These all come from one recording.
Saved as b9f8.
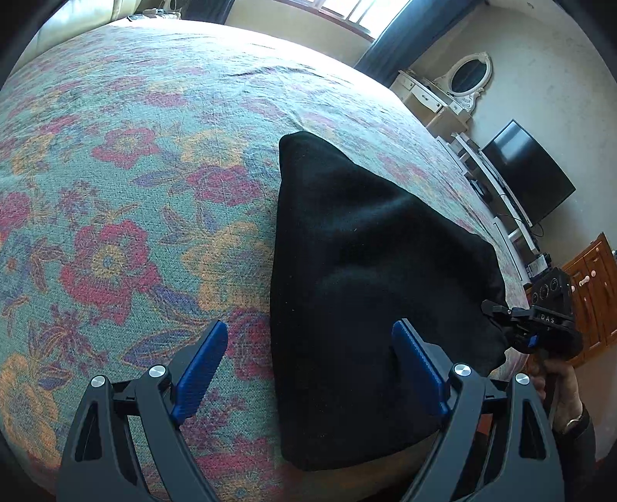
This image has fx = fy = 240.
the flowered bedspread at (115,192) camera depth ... 13.2 cm.
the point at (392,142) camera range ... 50.5 cm.
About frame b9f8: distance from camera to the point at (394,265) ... 15.9 cm.
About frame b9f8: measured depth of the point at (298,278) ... 12.7 cm.
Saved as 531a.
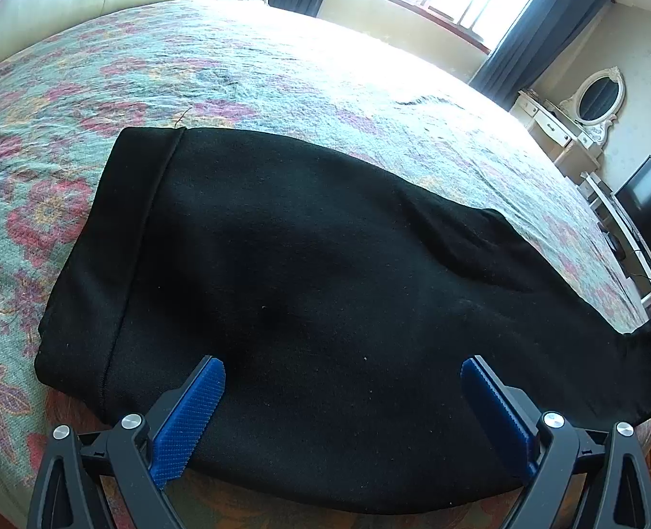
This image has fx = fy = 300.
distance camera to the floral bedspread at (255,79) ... 31.7 cm.
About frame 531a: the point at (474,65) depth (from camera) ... 230.3 cm.
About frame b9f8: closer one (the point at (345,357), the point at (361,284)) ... The point at (345,357).
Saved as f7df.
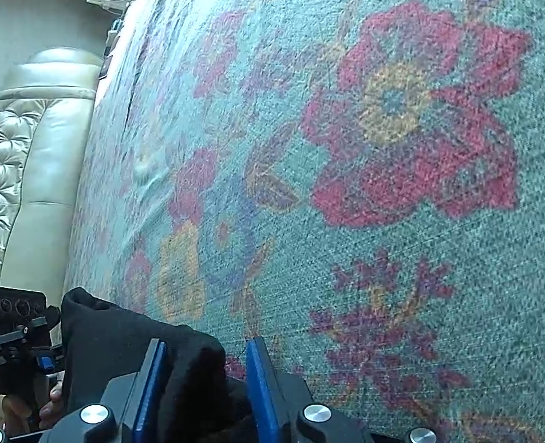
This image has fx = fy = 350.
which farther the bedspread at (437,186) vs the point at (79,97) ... The point at (79,97).
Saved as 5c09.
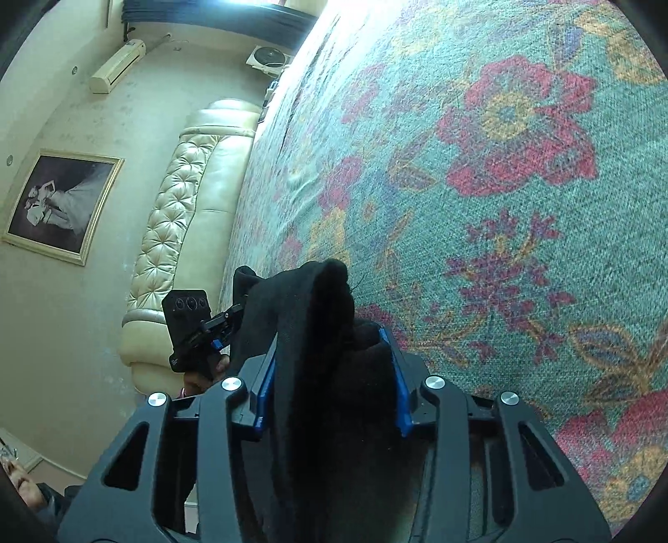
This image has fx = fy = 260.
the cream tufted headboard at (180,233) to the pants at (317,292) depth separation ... 114.3 cm.
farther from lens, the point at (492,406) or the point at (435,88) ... The point at (435,88).
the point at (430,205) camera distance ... 10.7 cm.
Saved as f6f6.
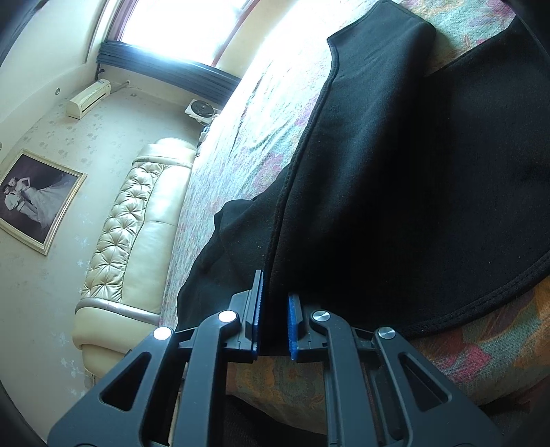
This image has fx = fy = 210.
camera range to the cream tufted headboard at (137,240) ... 116.2 cm.
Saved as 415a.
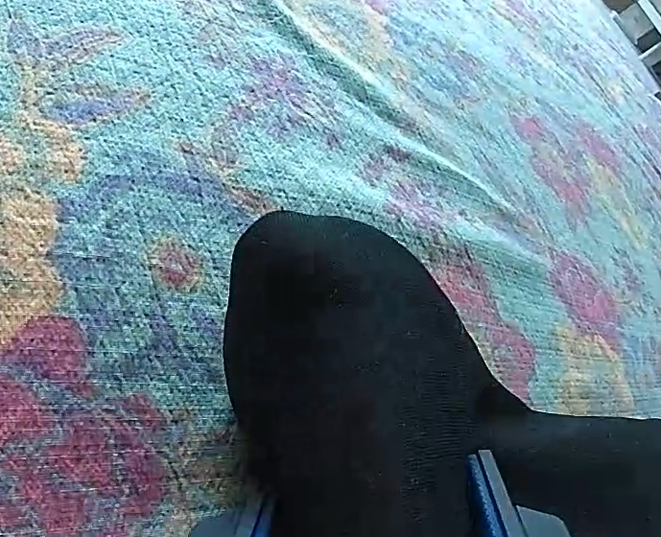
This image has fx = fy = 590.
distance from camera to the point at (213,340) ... 12.9 cm.
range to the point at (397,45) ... 28.9 cm.
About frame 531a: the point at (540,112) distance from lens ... 197.1 cm.
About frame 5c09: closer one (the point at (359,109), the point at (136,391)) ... The point at (359,109).
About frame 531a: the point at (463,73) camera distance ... 239.8 cm.
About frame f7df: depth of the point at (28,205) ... 119.1 cm.
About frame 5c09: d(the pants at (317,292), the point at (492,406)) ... 7.9 cm.
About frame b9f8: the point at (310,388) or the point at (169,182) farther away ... The point at (169,182).
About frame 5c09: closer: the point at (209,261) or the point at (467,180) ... The point at (467,180).
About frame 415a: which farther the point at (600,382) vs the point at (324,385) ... The point at (600,382).
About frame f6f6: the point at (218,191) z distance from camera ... 57.5 cm.
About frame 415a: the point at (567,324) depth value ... 25.5 cm.
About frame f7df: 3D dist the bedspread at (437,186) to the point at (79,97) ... 178.9 cm.
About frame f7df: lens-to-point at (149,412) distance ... 7.7 cm.
